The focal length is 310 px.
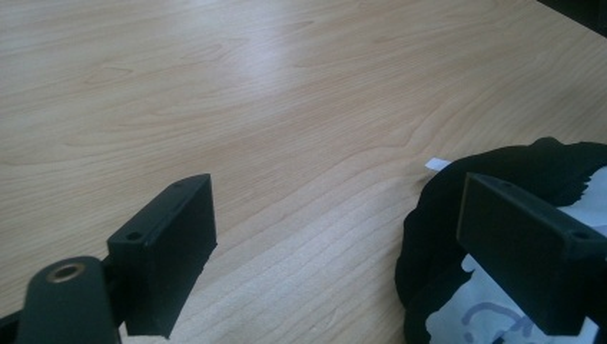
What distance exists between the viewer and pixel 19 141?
0.187m

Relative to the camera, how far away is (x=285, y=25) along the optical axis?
29.5cm

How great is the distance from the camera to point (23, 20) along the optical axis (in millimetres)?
250

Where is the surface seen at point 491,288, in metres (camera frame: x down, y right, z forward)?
(0.040, 0.065, 0.107)

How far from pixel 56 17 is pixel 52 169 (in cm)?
16.1

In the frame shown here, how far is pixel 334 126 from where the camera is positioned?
0.227 meters

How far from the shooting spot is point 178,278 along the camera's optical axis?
0.075 m

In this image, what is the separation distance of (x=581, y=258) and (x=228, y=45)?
268mm

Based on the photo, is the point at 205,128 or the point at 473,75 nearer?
the point at 205,128

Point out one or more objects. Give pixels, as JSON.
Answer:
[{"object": "garment", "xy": [494, 168]}]

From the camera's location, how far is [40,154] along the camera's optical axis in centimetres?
18.3

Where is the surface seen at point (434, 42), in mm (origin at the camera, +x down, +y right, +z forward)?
(-131, 132, 312)

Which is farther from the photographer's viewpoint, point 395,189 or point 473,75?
point 473,75

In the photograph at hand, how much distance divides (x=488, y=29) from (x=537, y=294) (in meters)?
0.367

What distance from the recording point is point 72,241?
0.158 meters

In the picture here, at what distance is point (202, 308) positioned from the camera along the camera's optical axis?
148 millimetres

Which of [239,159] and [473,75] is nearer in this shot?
[239,159]
